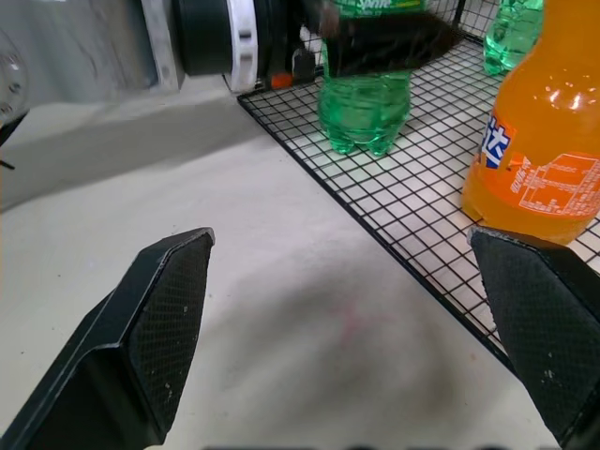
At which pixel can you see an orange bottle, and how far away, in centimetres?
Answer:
[549, 141], 14.8 centimetres
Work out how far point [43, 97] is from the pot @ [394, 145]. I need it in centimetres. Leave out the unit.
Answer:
Not in the image
